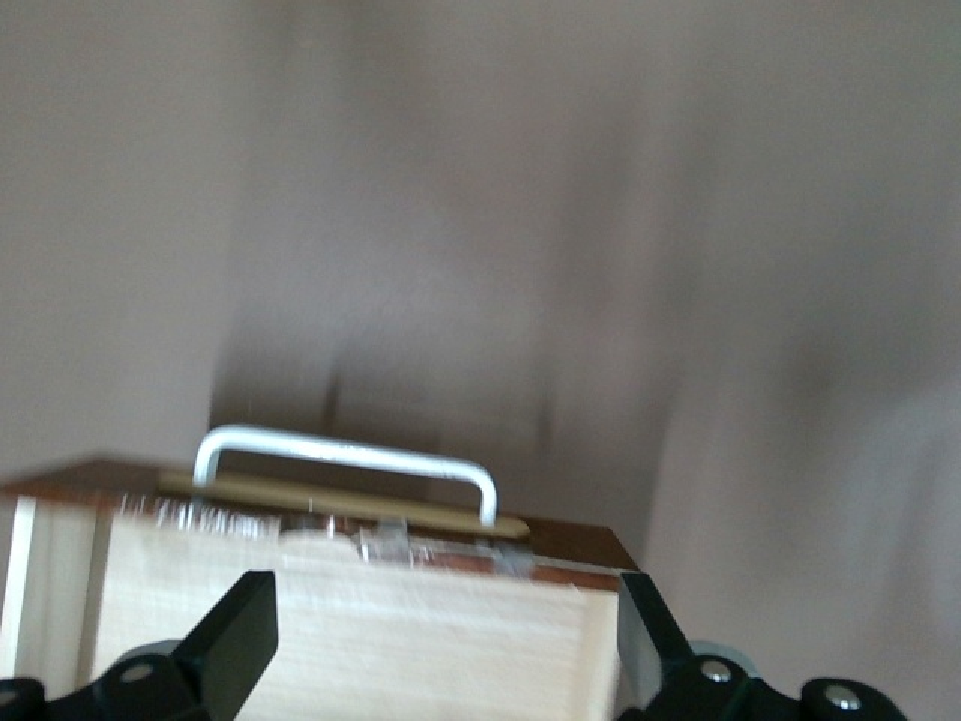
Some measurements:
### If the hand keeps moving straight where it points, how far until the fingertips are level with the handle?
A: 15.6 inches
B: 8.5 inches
B

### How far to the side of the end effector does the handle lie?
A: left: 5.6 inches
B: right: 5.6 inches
A

